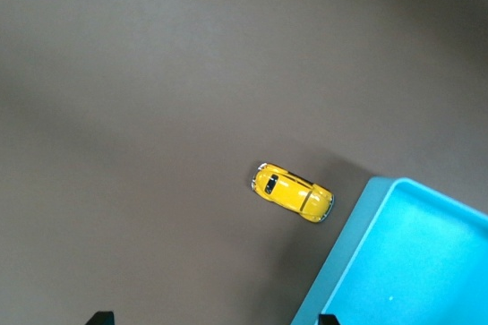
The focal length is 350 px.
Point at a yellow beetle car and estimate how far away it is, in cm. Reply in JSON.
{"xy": [277, 184], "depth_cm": 44.0}
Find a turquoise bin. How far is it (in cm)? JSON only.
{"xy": [422, 278], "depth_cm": 48.9}
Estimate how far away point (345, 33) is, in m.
0.437
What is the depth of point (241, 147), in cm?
46.9
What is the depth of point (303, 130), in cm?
46.2
